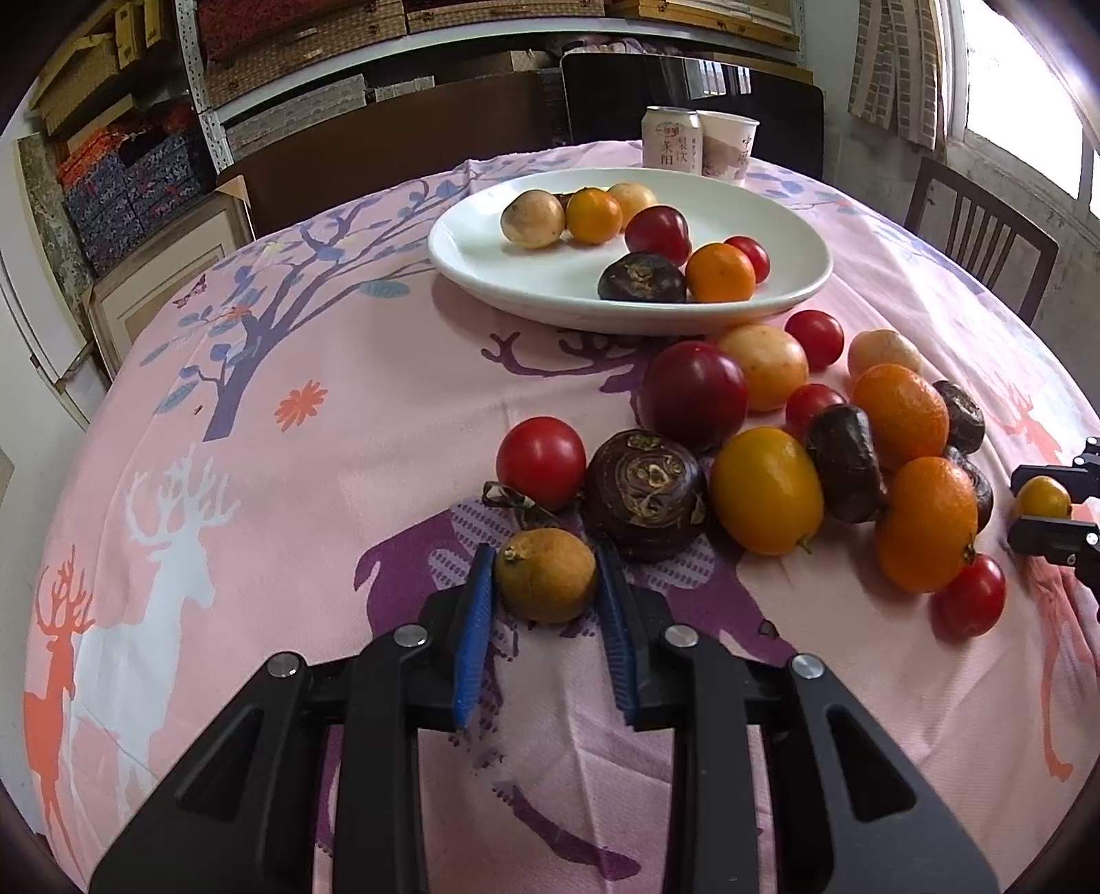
Give your best guess for how wide the small red tomato at (540, 457) is.

2.8 cm

How far would I have to move to get from the small red tomato at (540, 457) to the white plate at (559, 274) in a straight line?

15.2 cm

Please tell me the depth of the orange fruit at (907, 411) as seen from the camera.

11.2 cm

what is distance of the small red tomato at (540, 457) to the camera

12.7 cm

